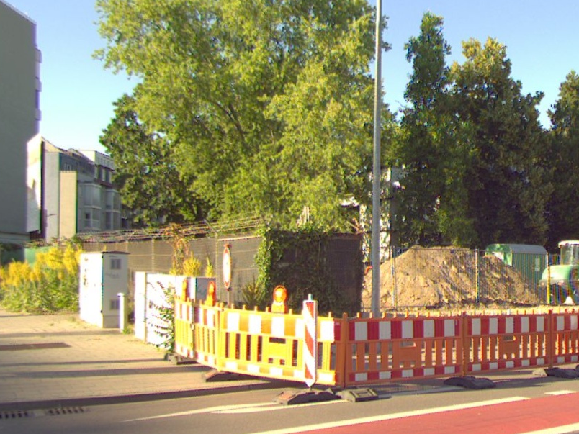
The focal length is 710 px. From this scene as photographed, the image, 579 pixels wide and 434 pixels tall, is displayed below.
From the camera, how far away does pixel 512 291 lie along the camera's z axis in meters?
24.8

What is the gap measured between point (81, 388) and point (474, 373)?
19.7 feet

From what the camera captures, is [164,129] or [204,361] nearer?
[204,361]

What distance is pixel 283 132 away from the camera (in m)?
40.0

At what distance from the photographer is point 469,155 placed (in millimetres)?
46065

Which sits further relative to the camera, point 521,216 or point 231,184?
point 521,216

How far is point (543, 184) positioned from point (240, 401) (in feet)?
142

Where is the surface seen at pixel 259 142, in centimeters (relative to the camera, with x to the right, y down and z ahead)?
(-158, -418, 4341)

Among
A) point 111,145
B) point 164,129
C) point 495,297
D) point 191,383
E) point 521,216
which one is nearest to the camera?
point 191,383

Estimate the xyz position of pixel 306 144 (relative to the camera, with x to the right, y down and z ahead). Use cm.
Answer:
(102, -378, 3971)

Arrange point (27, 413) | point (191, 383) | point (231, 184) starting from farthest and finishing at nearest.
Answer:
1. point (231, 184)
2. point (191, 383)
3. point (27, 413)

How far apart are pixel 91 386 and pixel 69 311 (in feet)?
44.3

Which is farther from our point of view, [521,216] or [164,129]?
[521,216]

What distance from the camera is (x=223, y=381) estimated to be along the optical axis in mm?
10508

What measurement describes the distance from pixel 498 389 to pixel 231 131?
35.9 m

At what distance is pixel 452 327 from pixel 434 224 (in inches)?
1432

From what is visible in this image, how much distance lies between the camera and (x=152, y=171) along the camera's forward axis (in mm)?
52502

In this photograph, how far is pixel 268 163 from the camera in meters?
45.5

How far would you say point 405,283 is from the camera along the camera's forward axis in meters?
23.5

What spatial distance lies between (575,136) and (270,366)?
4613cm

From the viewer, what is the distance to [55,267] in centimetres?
2688

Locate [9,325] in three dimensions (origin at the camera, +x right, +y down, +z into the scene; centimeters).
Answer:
(-671, 260, 1867)

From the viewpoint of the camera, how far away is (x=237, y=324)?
35.3ft
